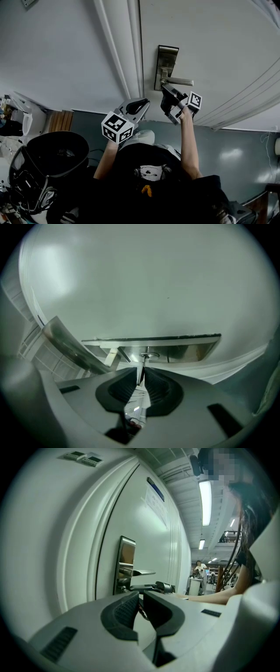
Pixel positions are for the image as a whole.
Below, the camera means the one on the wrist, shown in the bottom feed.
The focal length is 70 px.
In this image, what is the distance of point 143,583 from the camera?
344 millimetres

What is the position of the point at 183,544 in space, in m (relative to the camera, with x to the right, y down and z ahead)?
(0.946, -0.337, 1.305)

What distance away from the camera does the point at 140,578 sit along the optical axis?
32.5 cm

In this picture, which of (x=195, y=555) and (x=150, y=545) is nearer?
(x=150, y=545)

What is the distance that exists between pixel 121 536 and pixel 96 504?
0.141m

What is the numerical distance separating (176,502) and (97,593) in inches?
81.59

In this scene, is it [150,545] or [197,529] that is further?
[197,529]

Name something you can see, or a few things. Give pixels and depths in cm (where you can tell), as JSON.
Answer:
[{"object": "lock plate", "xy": [126, 563], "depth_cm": 24.8}, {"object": "person", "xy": [201, 568]}]

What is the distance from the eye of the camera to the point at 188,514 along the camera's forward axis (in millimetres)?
1430

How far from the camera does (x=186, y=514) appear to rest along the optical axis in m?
1.480

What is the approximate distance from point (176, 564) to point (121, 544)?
822 millimetres

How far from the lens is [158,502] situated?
464 millimetres

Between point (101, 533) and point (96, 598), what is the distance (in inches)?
8.39

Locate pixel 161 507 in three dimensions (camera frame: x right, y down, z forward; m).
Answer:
(0.191, -0.485, 0.502)

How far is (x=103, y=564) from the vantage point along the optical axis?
0.198 m

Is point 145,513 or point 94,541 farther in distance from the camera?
point 145,513

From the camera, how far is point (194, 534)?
7.390 ft

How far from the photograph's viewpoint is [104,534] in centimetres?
19.7
